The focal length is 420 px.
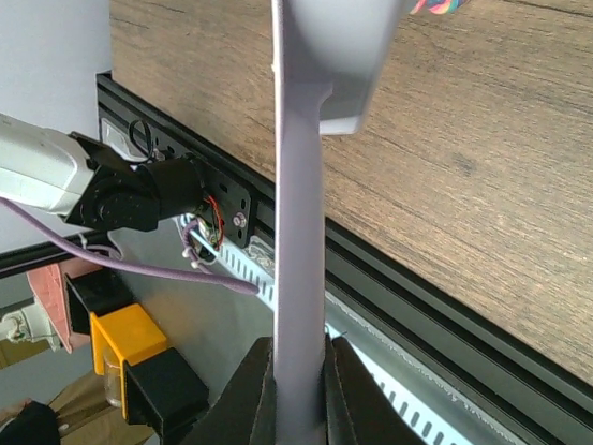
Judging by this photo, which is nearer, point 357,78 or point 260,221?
point 357,78

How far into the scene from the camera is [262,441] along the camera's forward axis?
0.06 meters

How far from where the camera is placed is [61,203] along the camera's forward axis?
13.64 inches

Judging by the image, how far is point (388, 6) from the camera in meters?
0.08

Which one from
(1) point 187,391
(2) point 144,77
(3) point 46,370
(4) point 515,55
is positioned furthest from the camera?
(3) point 46,370

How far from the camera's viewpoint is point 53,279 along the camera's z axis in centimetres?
92.5

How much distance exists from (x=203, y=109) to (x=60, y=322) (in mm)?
739

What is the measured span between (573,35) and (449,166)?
3.64 inches

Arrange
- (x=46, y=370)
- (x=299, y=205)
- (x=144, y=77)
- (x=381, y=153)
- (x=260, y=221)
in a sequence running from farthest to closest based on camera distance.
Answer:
(x=46, y=370), (x=144, y=77), (x=260, y=221), (x=381, y=153), (x=299, y=205)

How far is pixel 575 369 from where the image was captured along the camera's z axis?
0.786 ft

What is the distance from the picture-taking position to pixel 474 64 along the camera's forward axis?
0.24 metres

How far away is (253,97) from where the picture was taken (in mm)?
382

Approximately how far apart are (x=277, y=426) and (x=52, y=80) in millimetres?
677

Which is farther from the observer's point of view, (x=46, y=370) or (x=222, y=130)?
(x=46, y=370)

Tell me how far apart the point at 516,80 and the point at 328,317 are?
0.24 metres

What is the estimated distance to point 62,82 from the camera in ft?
2.00

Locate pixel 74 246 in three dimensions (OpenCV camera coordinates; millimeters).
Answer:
(-174, 18, 325)

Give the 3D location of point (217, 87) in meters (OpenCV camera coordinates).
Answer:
(-0.080, -0.137, 0.418)

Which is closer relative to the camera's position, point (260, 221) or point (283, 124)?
point (283, 124)

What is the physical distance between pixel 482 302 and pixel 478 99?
5.04 inches

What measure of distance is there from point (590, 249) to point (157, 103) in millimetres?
472

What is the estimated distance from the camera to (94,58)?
621 millimetres

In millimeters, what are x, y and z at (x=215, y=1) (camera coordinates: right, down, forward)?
(-77, -209, 386)
